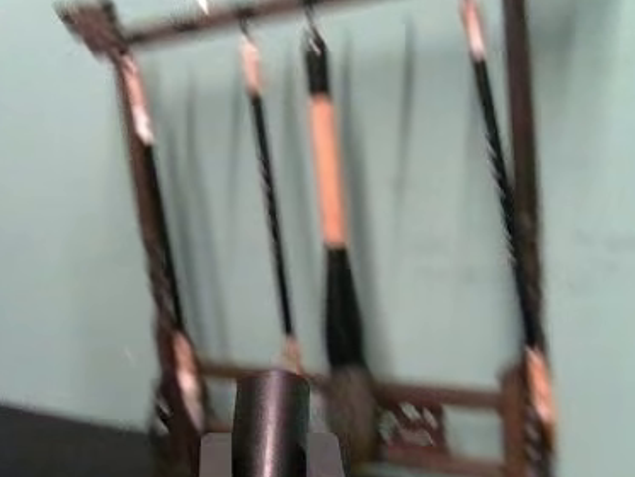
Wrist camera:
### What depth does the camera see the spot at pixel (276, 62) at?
45.0 cm

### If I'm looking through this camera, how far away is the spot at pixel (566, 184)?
38.9 cm

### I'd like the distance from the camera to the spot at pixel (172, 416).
47.1 cm

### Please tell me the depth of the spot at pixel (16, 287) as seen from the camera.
64.2 cm

